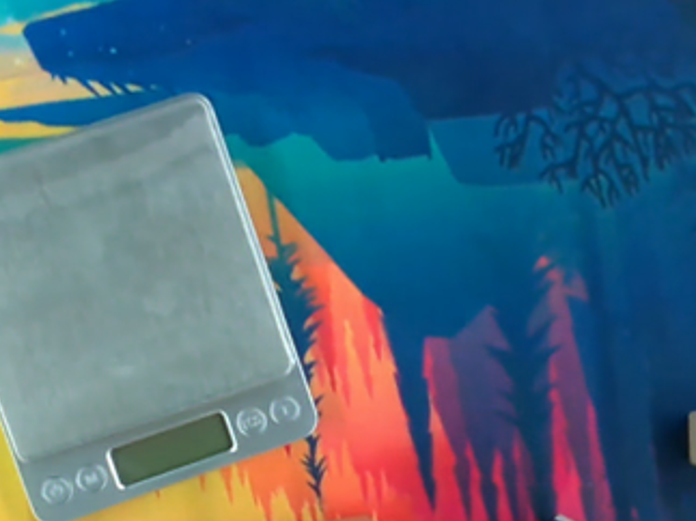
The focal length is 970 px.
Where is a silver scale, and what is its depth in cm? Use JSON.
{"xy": [98, 248], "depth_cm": 33.4}
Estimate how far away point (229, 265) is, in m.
0.338
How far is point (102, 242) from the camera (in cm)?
33.4
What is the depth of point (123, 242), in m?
0.334
